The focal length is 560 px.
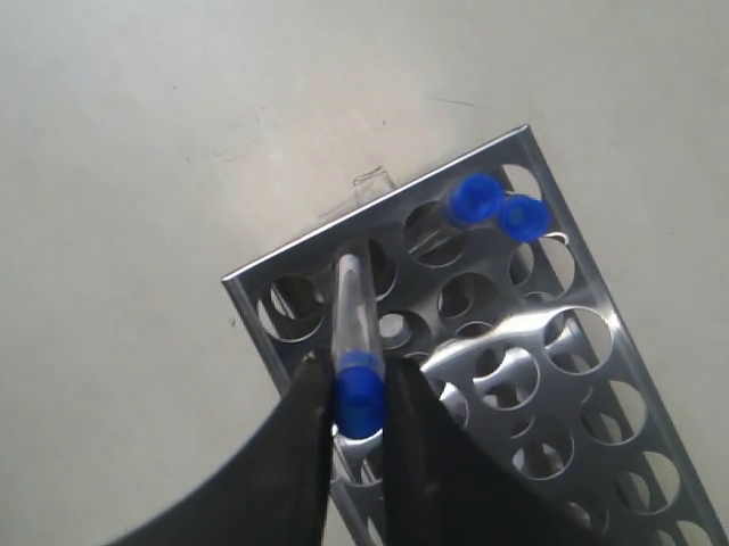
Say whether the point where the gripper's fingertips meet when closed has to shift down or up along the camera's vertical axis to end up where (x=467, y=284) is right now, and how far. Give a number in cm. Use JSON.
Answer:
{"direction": "up", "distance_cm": 2.1}

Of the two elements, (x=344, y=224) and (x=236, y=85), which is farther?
(x=236, y=85)

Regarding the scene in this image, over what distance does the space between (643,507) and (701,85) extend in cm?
19.3

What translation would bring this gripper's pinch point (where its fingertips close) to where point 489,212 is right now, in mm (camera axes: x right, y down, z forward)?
(34, -42, 27)

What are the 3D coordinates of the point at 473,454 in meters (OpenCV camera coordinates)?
(0.016, 0.029, 0.081)

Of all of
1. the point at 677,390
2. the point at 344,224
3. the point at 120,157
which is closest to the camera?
the point at 344,224

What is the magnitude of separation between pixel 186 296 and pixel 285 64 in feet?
0.38

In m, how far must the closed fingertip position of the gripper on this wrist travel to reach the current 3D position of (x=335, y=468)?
0.07

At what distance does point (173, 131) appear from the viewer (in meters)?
0.25

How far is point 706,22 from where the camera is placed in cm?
26.5

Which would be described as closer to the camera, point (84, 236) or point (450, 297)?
point (450, 297)

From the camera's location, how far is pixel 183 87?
25.2 centimetres

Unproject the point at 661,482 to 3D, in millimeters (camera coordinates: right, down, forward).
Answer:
(97, 76, 185)

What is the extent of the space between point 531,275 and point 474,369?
0.116 ft

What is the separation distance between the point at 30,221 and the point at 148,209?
0.05 meters

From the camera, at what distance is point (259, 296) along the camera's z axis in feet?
0.57

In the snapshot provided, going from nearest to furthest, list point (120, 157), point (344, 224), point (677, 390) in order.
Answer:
point (344, 224)
point (120, 157)
point (677, 390)

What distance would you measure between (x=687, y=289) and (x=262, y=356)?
208mm

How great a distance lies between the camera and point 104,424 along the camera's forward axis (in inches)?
10.01

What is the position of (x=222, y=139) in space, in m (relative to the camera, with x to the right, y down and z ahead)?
(-0.063, -0.050, 0.254)

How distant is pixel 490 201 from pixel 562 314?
0.06 m

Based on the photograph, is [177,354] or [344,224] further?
[177,354]

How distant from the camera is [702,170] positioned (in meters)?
0.27

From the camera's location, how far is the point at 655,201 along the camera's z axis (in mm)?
267

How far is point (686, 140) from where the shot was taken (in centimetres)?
26.7

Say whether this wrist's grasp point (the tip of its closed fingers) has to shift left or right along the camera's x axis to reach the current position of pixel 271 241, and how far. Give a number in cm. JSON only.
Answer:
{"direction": "left", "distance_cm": 4.1}

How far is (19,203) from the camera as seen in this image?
0.819 ft
